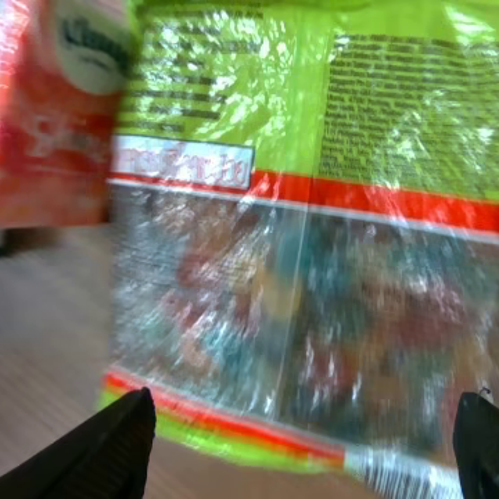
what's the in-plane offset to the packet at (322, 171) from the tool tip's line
0.5 centimeters to the right; 3.8 centimeters up
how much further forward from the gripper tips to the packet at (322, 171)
Approx. 5.4 centimeters
